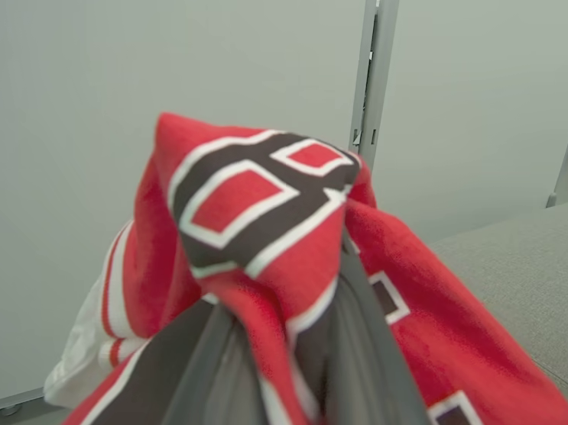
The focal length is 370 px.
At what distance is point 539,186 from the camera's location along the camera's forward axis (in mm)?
1283

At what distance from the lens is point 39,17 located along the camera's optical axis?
0.481 m

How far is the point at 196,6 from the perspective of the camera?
0.568 m

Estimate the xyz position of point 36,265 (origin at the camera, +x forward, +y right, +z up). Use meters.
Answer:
(0.600, -0.404, -0.086)

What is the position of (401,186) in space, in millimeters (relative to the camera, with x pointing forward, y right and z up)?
(949, 304, 68)

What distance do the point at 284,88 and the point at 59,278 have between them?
52.2cm

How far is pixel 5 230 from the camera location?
0.561 metres

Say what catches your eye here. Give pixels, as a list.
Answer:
- red jersey (255, 197)

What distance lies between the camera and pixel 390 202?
94.8 cm

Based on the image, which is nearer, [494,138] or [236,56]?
[236,56]

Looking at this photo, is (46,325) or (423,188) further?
(423,188)

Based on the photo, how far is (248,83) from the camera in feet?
2.166

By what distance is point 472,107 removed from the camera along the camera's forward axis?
96.6 cm

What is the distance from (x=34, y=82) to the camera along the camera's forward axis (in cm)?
50.9

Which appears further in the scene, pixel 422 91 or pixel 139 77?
pixel 422 91

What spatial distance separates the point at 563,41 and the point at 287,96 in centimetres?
94.7

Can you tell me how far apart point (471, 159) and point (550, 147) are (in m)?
0.429

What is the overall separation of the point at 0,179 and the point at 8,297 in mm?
201
